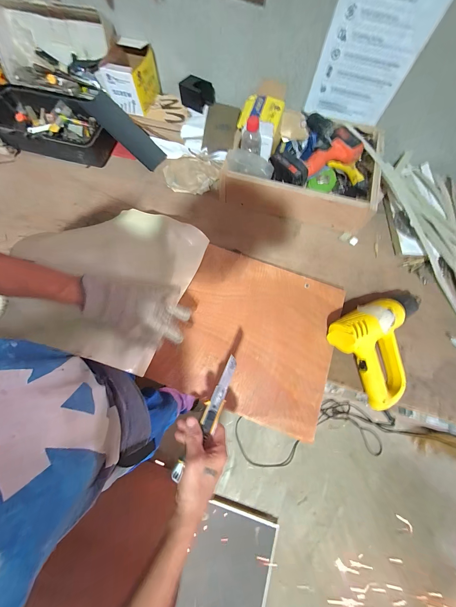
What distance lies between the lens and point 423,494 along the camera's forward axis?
103.3 cm

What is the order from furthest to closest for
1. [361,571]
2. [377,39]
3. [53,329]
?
[361,571], [377,39], [53,329]

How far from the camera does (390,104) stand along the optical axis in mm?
571

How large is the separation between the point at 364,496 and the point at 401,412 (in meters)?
0.427

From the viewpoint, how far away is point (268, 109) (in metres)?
0.602

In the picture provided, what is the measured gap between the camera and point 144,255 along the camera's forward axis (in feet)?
1.625

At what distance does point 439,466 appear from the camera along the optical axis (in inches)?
40.87

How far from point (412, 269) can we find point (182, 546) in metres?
0.736

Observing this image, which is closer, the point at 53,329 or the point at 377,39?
the point at 53,329

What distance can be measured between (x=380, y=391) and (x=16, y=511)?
0.557m

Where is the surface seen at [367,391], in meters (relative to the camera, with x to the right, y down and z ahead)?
(0.292, 0.183, 0.461)

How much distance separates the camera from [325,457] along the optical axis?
1046 millimetres

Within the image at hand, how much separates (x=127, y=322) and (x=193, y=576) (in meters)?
1.279

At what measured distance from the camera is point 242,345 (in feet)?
1.664

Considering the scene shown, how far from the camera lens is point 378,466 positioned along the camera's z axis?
3.469 ft

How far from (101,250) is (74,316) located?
0.494ft

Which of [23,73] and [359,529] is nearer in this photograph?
[23,73]

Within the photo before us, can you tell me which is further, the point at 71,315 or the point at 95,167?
the point at 95,167

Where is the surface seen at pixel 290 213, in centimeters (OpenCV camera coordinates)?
(17.3, -25.1, 61.4)

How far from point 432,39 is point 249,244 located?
1.785 feet

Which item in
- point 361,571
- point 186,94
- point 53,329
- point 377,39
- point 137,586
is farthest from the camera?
point 361,571

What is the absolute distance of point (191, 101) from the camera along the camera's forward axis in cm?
66.9

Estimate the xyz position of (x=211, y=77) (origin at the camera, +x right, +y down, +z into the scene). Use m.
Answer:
(-0.049, -0.660, 0.646)
